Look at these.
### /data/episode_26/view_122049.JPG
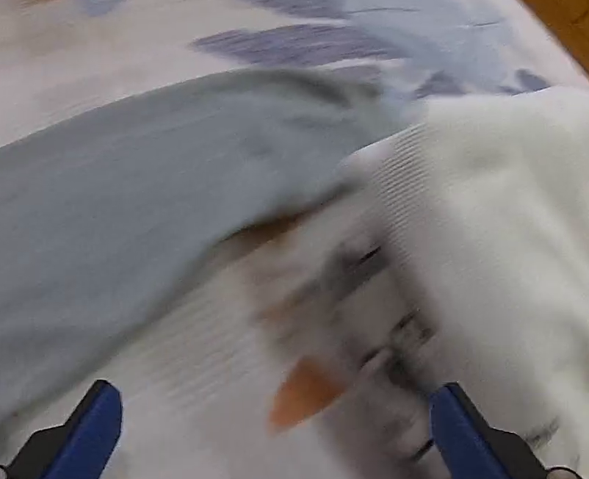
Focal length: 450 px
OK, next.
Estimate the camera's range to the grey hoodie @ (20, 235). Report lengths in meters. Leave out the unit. 0.270
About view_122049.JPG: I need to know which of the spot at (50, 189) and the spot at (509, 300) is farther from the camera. spot at (50, 189)
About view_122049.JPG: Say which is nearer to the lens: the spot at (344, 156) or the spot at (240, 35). spot at (344, 156)
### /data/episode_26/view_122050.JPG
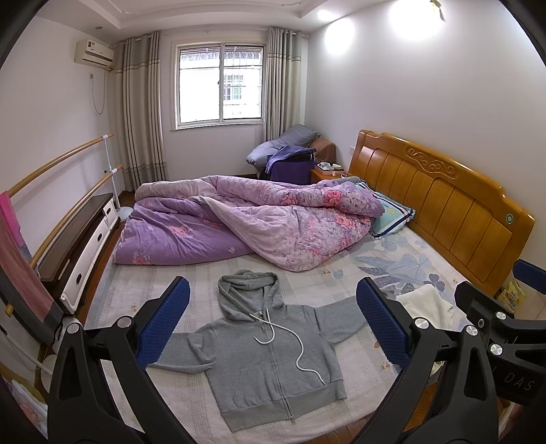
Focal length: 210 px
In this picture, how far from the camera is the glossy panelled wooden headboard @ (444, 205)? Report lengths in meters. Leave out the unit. 1.072
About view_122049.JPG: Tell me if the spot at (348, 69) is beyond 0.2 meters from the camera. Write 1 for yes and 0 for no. 1
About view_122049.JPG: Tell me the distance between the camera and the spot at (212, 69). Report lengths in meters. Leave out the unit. 0.409
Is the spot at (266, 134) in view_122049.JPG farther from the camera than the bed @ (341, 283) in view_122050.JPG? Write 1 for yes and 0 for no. 0
